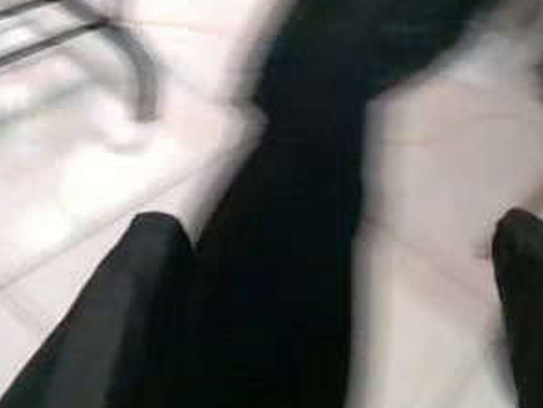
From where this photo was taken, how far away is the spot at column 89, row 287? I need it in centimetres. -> ~8.6 centimetres
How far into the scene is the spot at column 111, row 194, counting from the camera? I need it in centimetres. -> ~112.0 centimetres
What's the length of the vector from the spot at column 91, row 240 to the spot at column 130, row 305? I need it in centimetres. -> ~100.5 centimetres
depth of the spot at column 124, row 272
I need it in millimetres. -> ~84 millimetres
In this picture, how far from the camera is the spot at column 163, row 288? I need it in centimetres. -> ~8.4 centimetres
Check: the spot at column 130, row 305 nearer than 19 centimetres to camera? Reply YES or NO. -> YES
